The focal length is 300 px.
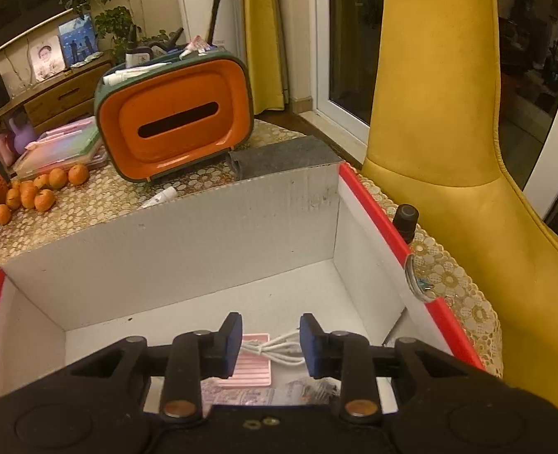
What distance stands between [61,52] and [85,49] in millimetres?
160

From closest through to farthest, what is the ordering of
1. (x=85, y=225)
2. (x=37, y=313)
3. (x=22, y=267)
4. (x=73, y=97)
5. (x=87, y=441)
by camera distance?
(x=87, y=441) < (x=22, y=267) < (x=37, y=313) < (x=85, y=225) < (x=73, y=97)

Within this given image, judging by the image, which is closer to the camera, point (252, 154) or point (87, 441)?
point (87, 441)

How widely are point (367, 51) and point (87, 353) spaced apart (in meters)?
1.749

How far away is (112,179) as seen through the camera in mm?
411

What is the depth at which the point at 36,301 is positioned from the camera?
0.199 m

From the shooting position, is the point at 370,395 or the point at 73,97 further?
the point at 73,97

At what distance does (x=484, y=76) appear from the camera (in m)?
0.253

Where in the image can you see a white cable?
[279, 348]

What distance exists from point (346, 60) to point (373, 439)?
1612mm

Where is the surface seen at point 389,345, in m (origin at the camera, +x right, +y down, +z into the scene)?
(0.075, 0.078, 0.187)

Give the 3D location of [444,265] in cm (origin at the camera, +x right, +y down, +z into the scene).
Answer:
(16.5, 3.6, 27.4)

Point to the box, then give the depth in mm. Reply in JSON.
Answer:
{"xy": [179, 247], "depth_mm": 217}

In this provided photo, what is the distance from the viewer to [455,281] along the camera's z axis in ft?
0.853

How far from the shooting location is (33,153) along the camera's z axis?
41.8cm

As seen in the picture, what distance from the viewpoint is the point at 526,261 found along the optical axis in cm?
29.6

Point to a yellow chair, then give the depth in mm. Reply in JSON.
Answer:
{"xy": [465, 172], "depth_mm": 311}

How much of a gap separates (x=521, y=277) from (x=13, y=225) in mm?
746

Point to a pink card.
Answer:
(252, 367)

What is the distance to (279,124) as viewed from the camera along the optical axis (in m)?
1.470

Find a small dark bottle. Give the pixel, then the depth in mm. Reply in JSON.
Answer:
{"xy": [407, 218], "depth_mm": 238}

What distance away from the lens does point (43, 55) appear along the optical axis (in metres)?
1.170
